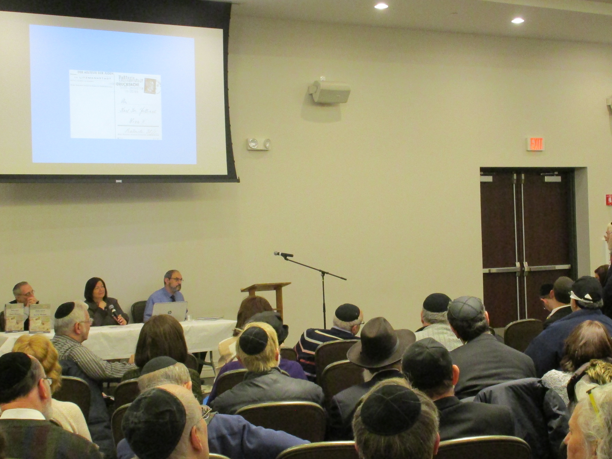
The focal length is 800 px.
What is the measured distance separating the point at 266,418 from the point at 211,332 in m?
3.85

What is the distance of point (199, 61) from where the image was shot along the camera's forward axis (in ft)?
25.6

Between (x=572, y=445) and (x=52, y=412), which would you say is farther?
(x=52, y=412)

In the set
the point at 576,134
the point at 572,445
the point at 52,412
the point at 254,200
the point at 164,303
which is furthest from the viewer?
the point at 576,134

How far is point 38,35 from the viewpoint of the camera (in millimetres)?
7094

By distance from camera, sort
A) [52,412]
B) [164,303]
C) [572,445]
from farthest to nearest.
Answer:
[164,303], [52,412], [572,445]

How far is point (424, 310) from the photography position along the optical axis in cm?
470

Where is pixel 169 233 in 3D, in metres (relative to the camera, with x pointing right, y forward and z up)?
(-1.35, 8.00, -0.04)

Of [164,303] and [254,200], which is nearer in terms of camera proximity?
[164,303]

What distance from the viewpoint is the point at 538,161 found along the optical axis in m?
9.85

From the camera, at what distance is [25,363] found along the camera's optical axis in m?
2.80

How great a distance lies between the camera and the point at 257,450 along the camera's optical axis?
2735mm

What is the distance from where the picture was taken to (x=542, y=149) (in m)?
9.84

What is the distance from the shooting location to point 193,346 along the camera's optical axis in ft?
22.2

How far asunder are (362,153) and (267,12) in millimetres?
1863

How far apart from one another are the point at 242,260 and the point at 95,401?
4.26 metres

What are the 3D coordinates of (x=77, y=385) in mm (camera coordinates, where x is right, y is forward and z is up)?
(-1096, 3899, -748)

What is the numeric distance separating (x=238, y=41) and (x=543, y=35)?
3930 mm

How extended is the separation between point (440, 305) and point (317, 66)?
15.5 feet

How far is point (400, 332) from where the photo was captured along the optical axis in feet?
12.2

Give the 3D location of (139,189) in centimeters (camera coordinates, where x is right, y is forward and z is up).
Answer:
(-162, 790, 40)

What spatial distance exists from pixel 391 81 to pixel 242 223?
7.93 ft
